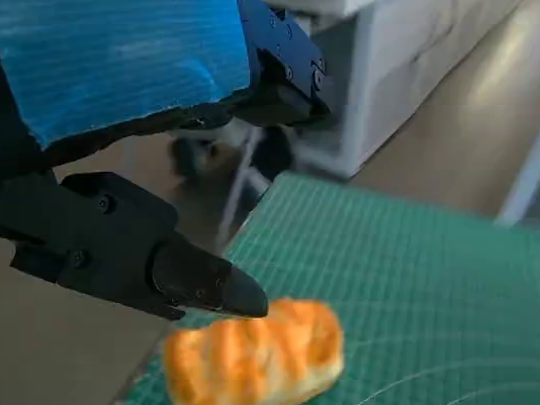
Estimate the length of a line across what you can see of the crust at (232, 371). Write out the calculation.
Actual size ≈ 9.9 cm
Endpoints: (168, 391), (343, 339)
Size in the image = √((343 − 168)² + (391 − 339)²) = 183 px
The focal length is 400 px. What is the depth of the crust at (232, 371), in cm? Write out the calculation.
Depth = focal length × actual size / size in the image = 400 × 9.9 / 183 = 21.6 cm
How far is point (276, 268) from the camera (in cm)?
33.3
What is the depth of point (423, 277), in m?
0.329
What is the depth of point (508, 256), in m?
0.347
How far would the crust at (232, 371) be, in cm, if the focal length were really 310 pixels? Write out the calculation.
Depth = focal length × actual size / size in the image = 310 × 9.9 / 183 = 16.8 cm
